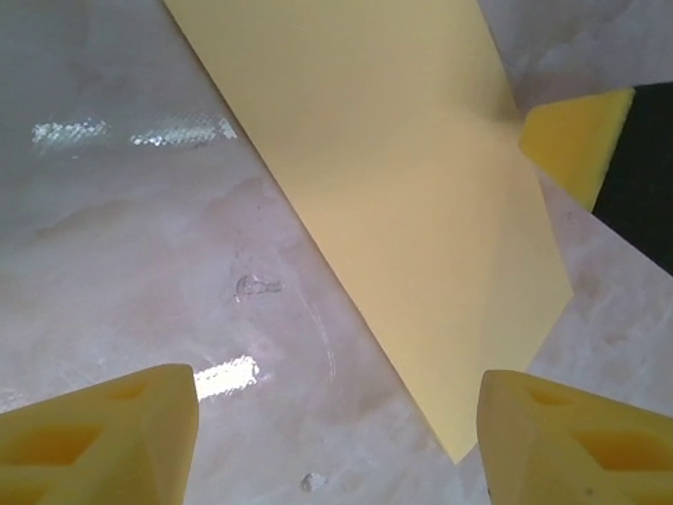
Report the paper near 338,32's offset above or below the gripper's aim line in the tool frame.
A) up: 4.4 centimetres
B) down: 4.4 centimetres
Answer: A) up: 4.4 centimetres
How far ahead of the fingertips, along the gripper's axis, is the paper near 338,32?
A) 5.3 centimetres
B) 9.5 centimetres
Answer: B) 9.5 centimetres
